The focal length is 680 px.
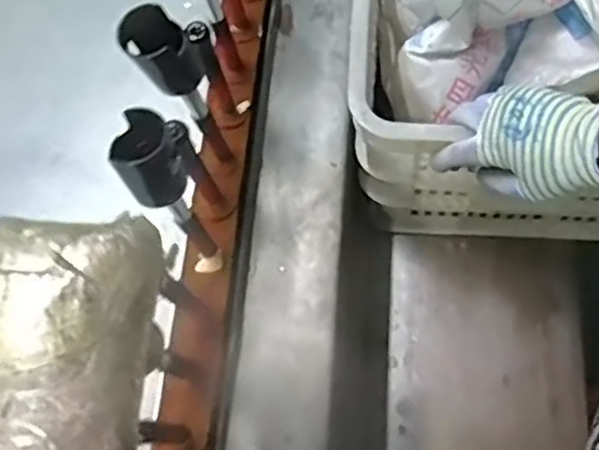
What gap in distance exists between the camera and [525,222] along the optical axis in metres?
0.83

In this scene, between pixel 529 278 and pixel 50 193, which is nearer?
pixel 50 193

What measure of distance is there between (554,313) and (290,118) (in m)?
0.41

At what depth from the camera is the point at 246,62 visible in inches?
29.24

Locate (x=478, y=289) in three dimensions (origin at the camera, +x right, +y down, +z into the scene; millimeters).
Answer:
(229, 81, 848)

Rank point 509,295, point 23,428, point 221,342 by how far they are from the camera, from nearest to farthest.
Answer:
point 23,428
point 221,342
point 509,295

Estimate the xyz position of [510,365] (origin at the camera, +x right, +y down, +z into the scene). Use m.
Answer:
(0.253, 0.166, 0.803)

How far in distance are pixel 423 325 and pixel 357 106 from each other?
0.34m

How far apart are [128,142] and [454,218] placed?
485 mm

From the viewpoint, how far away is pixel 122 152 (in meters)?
0.46

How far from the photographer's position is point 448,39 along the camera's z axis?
66.5cm

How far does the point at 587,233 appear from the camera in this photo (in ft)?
2.71

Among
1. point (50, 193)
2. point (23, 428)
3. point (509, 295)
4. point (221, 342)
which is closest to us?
point (23, 428)

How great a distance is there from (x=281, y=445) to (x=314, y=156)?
281 millimetres

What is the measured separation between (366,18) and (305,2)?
19.5cm

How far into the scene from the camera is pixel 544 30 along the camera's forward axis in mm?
694

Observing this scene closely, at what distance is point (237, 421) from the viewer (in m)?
0.64

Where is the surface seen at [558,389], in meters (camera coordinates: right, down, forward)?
(0.308, 0.193, 0.792)

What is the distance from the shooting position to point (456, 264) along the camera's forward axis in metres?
0.86

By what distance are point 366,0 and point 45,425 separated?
470mm

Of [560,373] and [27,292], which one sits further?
[560,373]

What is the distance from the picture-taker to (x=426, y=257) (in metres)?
0.87

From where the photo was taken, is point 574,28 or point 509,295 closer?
point 574,28
